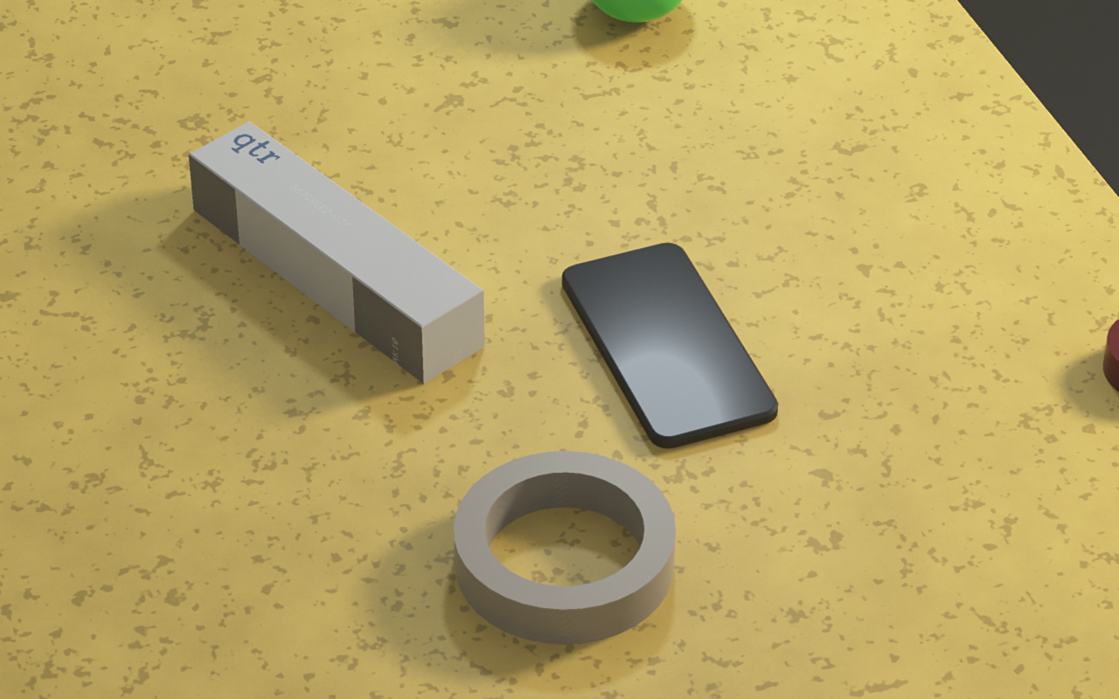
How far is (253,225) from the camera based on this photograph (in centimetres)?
177.2

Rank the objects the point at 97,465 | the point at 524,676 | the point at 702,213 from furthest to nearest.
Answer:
1. the point at 702,213
2. the point at 97,465
3. the point at 524,676

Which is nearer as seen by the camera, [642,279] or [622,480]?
[622,480]

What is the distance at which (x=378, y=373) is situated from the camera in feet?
5.644

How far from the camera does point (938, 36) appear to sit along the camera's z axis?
193.1 centimetres

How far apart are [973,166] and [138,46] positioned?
478 millimetres

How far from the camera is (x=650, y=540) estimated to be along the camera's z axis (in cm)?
159.9

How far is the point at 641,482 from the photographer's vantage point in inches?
64.09

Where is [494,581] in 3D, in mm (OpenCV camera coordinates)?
(-30, 109, 1579)

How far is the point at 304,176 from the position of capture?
5.821ft

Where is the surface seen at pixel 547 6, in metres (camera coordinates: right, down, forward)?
(-0.007, -0.198, 1.951)

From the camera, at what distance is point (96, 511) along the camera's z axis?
5.402 feet

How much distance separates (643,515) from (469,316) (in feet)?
0.536

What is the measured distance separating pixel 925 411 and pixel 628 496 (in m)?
0.175

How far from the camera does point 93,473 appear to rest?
5.467 feet

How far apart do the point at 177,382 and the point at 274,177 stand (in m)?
0.130

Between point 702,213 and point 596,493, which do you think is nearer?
point 596,493
